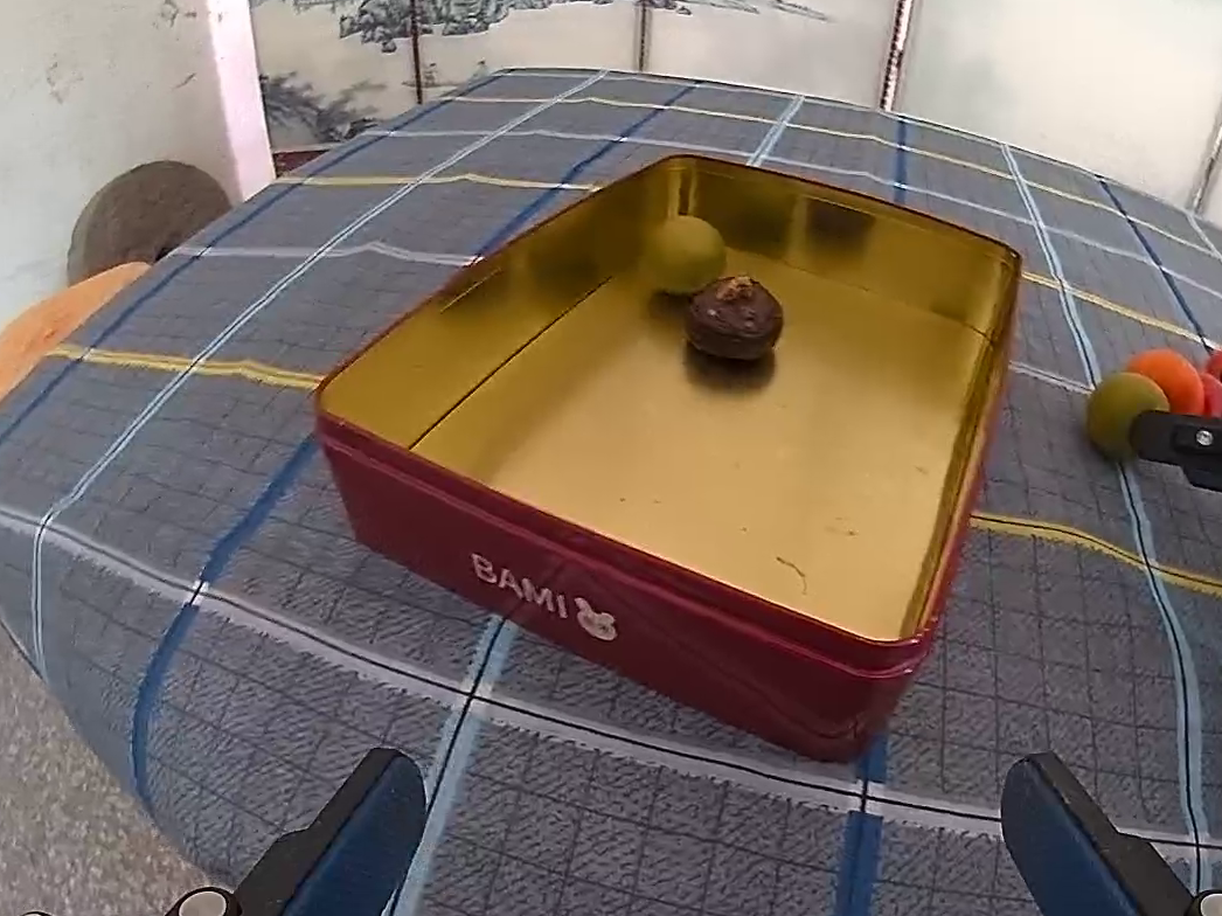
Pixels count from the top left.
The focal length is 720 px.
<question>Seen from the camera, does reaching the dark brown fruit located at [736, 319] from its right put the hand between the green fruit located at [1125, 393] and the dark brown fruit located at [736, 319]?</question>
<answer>yes</answer>
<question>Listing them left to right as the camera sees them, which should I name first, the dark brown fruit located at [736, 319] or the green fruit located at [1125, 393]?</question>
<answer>the dark brown fruit</answer>
